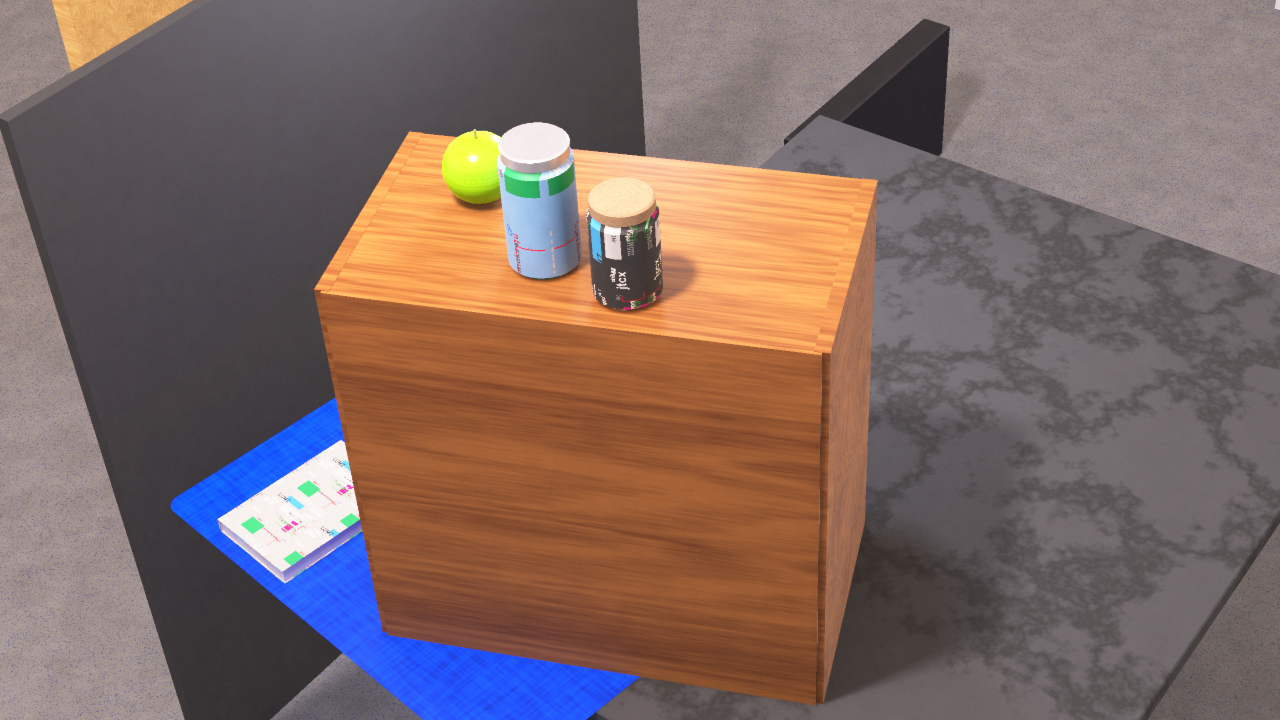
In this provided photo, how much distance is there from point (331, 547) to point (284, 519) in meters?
0.070

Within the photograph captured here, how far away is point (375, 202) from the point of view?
1.996m

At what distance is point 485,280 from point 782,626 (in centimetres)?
48.9

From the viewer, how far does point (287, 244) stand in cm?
262.1

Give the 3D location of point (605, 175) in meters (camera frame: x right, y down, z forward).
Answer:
(-0.036, -0.192, 2.014)

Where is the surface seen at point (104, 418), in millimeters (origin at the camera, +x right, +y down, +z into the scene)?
(-680, 74, 2454)

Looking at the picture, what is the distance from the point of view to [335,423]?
2489 millimetres

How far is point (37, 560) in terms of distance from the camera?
3.282m

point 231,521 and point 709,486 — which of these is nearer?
point 709,486

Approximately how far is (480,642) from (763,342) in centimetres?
58.4

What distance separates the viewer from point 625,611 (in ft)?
6.817

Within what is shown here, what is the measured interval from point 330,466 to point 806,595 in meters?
0.696

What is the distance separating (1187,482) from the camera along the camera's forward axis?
233.4 centimetres

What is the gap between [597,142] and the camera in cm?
315.8

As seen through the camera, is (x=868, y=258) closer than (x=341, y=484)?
Yes

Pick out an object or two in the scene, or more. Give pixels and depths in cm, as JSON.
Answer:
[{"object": "jar", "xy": [624, 243], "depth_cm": 178.2}]

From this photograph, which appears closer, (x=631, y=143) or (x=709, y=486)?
(x=709, y=486)

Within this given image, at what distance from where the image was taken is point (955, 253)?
2.699 meters
